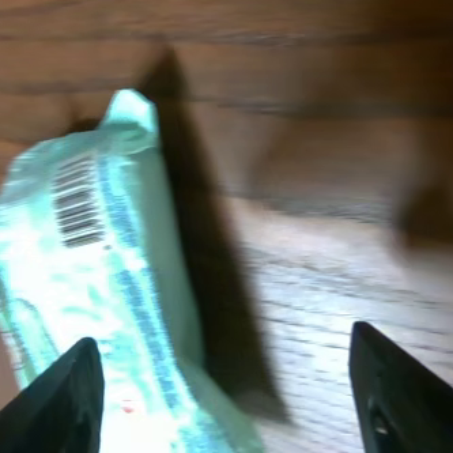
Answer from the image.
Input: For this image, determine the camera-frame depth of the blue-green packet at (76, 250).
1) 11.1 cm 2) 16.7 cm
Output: 1
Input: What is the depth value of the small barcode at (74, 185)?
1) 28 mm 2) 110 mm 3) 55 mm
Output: 2
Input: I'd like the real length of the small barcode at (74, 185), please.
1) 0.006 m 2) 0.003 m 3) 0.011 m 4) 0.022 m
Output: 4
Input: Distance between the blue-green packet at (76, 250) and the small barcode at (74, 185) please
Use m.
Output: 0.016 m
